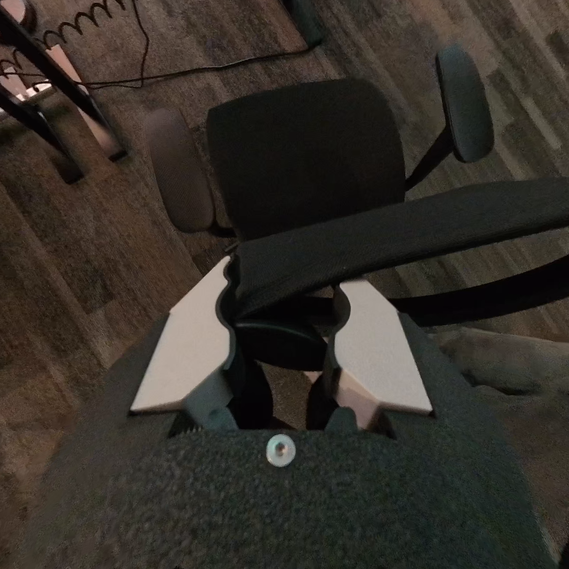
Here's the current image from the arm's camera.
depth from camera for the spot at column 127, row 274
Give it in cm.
Close to 104.6 cm.
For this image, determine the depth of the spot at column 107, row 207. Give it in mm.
It's roughly 1055 mm from the lens.
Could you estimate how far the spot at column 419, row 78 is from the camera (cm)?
115.7 cm.
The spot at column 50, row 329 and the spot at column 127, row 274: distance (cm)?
I'd say 39.3 cm.
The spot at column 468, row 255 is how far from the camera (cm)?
About 113.1 cm from the camera.
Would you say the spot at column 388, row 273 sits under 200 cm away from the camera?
yes
